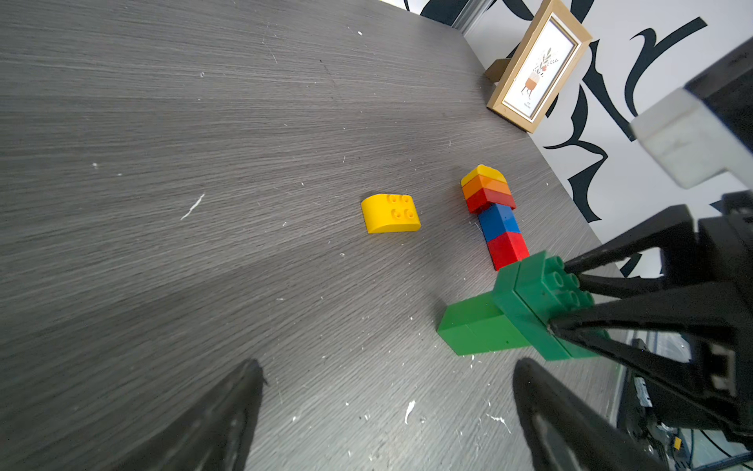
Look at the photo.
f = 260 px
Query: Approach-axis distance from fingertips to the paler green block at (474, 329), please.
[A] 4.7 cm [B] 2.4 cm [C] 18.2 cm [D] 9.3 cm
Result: [D]
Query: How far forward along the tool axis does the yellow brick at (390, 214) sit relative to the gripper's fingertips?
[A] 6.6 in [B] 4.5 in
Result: [A]
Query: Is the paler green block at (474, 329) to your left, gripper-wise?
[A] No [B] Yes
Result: [A]
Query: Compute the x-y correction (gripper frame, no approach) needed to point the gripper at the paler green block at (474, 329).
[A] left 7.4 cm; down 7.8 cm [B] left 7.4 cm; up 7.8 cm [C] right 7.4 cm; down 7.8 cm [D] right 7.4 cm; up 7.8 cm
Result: [C]
